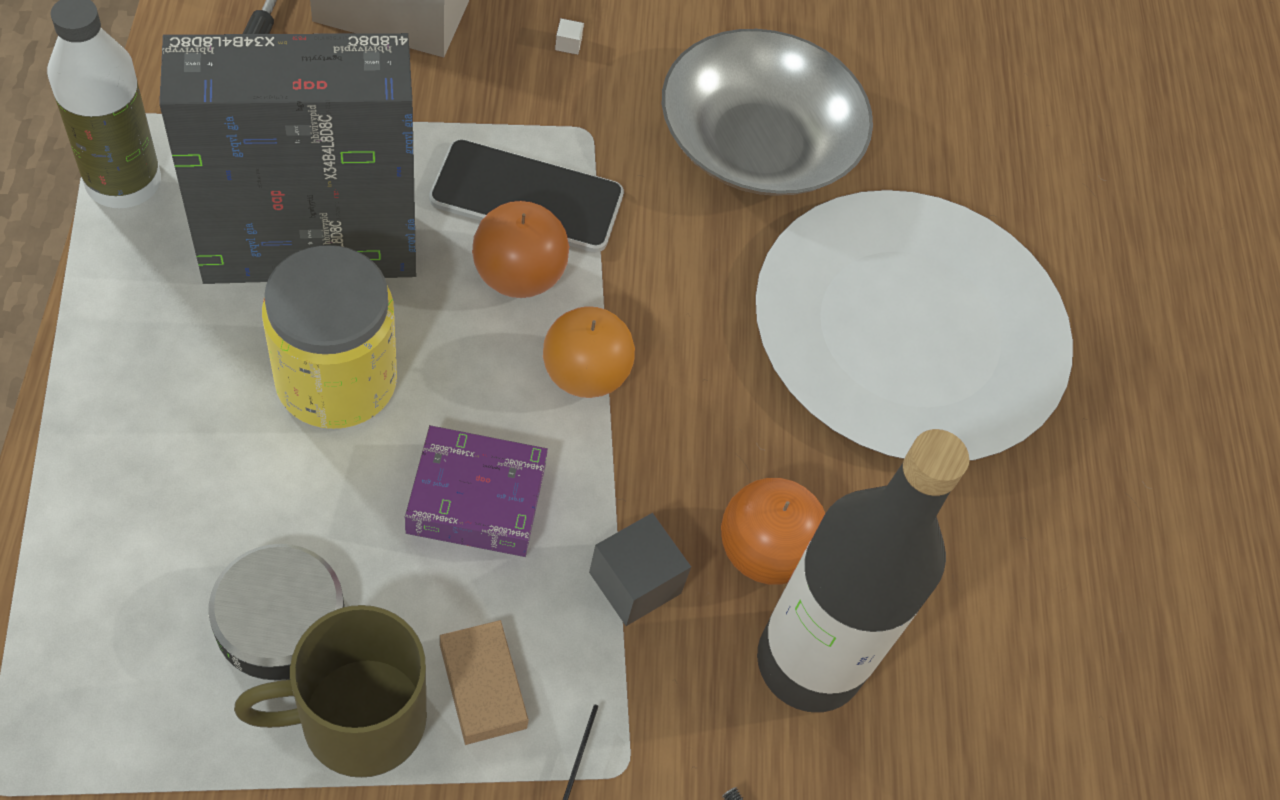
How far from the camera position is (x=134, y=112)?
3.460 feet

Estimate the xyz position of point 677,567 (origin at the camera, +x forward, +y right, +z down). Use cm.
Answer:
(97.6, 2.5, 11.2)

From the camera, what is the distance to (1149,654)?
3.406ft

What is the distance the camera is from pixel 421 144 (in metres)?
1.189

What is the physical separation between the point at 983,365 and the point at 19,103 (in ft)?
5.391

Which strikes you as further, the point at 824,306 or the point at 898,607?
the point at 824,306

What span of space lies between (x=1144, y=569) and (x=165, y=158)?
31.99 inches

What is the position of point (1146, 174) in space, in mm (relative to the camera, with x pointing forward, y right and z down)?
(1269, 440, -196)

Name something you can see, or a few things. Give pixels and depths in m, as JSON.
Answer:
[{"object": "cube", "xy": [639, 569], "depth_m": 0.972}, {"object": "box", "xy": [291, 147], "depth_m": 0.975}]

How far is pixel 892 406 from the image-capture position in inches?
43.71

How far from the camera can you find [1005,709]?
100.4 cm

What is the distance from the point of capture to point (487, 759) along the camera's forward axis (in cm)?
94.3

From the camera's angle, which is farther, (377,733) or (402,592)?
(402,592)

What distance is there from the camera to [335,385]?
992mm

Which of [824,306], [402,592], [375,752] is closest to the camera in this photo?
[375,752]

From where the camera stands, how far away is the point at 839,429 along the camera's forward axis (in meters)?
1.083

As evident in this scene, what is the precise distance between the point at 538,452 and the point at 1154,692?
1.522 ft
